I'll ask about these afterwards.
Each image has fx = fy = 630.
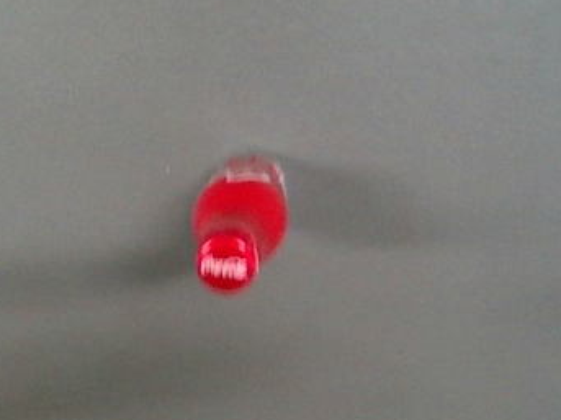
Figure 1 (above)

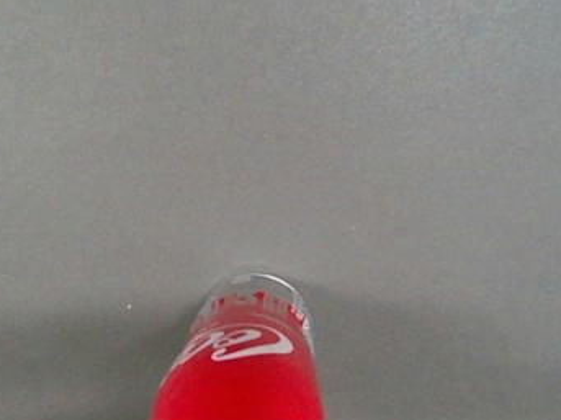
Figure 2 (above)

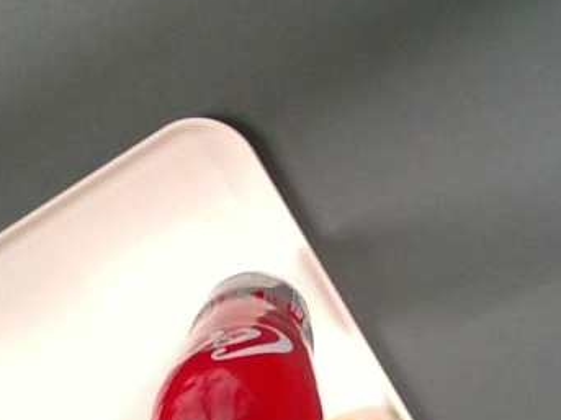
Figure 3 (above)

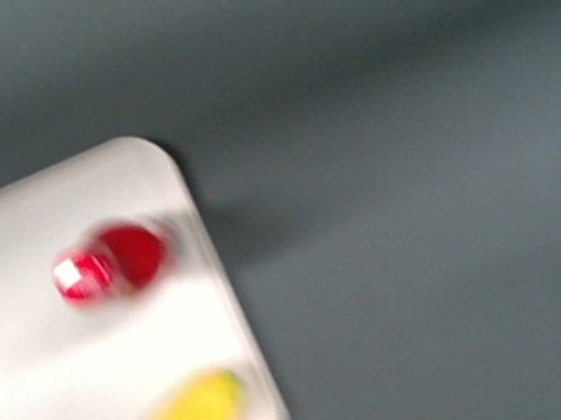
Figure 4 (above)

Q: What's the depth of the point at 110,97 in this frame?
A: The estimated depth of the point at 110,97 from the camera is 0.477 metres.
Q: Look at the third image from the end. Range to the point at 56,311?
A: The range from the camera to the point at 56,311 is 0.280 metres.
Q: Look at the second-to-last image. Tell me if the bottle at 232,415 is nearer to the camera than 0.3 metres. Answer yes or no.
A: Yes.
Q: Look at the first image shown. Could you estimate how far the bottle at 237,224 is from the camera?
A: The image puts the bottle at 237,224 at a depth of 0.290 metres.
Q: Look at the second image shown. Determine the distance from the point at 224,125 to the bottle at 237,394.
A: Taking depth into account, the point at 224,125 and the bottle at 237,394 are 0.147 metres apart.
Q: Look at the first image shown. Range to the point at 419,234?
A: From the look of it, the point at 419,234 is 0.445 metres from the camera.
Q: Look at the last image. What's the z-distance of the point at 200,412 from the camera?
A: The point at 200,412 lies at roughly 0.442 metres from the camera.
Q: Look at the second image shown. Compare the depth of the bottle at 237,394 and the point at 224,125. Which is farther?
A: Between the bottle at 237,394 and the point at 224,125, the object deeper in the scene is the point at 224,125.
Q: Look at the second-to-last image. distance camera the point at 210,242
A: The range from the camera to the point at 210,242 is 0.350 metres.
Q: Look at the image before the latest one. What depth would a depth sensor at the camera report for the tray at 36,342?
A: The camera depth at the tray at 36,342 is 0.358 metres.
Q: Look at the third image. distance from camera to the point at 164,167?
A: Seen from the camera, the point at 164,167 lies at a depth of 0.349 metres.
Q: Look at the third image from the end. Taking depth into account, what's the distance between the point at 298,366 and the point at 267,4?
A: The point at 298,366 and the point at 267,4 sit about 0.161 metres from each other.
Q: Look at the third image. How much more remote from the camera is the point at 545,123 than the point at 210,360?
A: Compared with the point at 210,360, the point at 545,123 is farther from the lens by 0.178 metres.
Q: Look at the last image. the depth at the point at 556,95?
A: Seen from the camera, the point at 556,95 lies at a depth of 0.493 metres.
